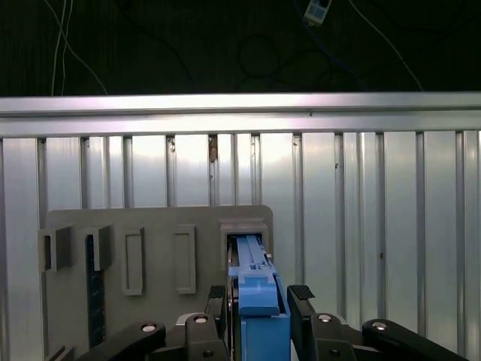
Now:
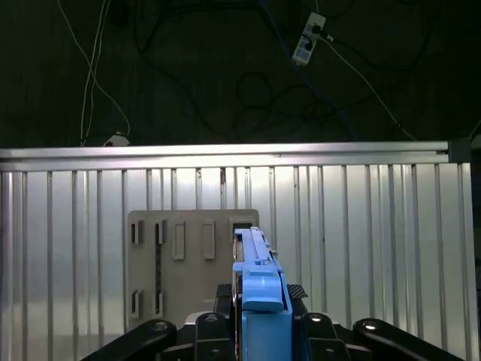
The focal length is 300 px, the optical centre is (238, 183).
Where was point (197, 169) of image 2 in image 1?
[168, 137]
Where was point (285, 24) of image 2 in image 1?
out of view
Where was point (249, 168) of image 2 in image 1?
[258, 134]
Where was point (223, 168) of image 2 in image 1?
[214, 134]
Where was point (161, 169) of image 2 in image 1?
[107, 137]
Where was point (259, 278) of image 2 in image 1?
moved
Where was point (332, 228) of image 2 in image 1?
[399, 238]
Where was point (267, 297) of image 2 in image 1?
moved
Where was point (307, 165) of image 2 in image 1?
[358, 131]
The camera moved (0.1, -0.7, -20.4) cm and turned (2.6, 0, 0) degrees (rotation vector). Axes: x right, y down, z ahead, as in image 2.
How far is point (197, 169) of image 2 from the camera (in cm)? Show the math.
Same point in image 1: (168, 137)
Lens distortion: small
Corrected for the turn = (168, 137) rotated by (-2.6, 0, 0) degrees = (168, 151)
Parallax in x = 168 - 197 = -29 px
Pixels from centre = 168 - 238 = -70 px
Depth = (focal length * move right - pixels from centre * move ahead) / parallax = (300 * 0.1 - (-70) * (-20.4)) / (-29) = (30 - 1428) / (-29) = -1398 / (-29) = 48.2 cm
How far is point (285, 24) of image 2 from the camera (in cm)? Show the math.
Same point in image 1: out of view, so can't triangulate
Depth by eye: about 132.8 cm
